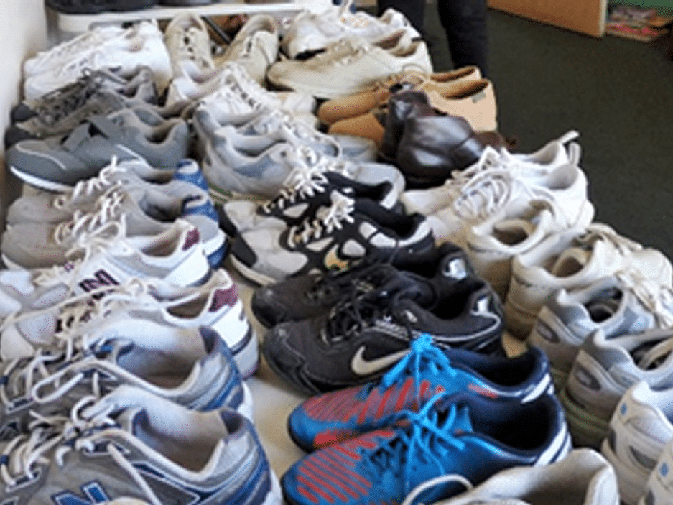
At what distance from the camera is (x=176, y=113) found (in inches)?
53.6

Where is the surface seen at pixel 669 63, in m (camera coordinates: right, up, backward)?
(1.40, 0.79, -3.69)

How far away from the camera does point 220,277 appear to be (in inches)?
33.8

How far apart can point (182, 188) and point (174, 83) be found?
44cm

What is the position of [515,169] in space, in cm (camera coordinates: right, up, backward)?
(23, 11, -113)

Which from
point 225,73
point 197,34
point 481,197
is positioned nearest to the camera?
point 481,197

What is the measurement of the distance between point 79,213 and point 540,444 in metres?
0.58

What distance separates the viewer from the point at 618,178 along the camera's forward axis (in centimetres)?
277

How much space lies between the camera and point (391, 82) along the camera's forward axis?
4.98 feet

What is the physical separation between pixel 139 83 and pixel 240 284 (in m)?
0.52

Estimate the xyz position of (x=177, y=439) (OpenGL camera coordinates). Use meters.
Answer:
(-0.13, -0.15, -0.70)

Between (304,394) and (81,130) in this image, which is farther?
(81,130)

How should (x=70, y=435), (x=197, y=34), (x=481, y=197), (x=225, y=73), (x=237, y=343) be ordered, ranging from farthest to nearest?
(x=197, y=34), (x=225, y=73), (x=481, y=197), (x=237, y=343), (x=70, y=435)

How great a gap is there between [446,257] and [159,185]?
392 millimetres

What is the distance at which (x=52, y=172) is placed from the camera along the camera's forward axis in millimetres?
1147

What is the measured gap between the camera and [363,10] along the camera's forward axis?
4.32m

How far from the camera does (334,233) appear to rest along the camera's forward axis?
1.01 meters

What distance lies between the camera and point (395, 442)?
0.69 m

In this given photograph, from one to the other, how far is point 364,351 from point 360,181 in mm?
407

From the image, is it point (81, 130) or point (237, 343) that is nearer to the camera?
point (237, 343)

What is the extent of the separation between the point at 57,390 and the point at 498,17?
399 centimetres

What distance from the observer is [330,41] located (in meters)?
1.74
